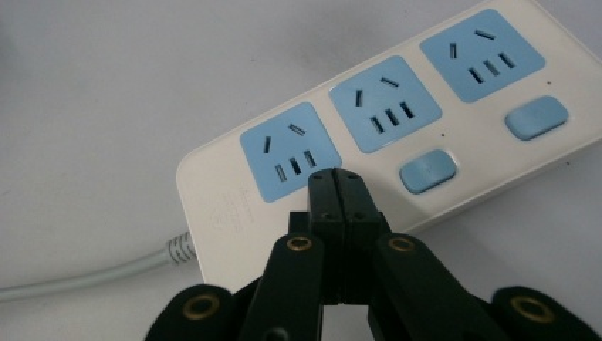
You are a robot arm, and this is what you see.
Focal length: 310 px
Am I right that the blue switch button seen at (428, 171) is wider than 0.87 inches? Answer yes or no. no
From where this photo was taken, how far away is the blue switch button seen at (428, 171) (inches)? 4.3 inches
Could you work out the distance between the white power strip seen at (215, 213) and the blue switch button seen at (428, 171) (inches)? 3.2 inches
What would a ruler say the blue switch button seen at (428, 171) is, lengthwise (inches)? 0.7 inches
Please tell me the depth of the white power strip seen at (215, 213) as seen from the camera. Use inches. 4.8 inches
